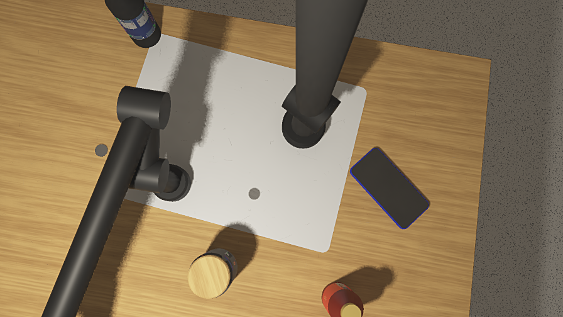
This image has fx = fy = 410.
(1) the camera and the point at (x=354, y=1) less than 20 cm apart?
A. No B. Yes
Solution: A. No
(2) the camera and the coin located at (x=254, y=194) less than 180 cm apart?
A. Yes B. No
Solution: A. Yes
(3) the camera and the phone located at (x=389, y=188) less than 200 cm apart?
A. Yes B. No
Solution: A. Yes
